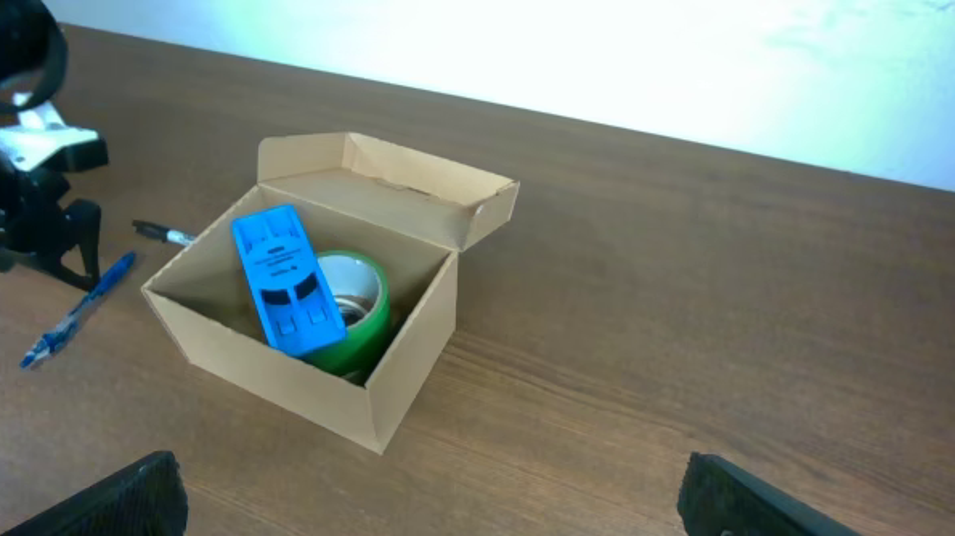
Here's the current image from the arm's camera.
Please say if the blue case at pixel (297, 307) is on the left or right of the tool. Left
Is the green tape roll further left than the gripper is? Yep
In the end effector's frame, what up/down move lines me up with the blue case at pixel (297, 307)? 3.8 inches down
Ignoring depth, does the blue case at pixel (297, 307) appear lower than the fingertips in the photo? Nope
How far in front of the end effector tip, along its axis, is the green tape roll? 12.6 inches
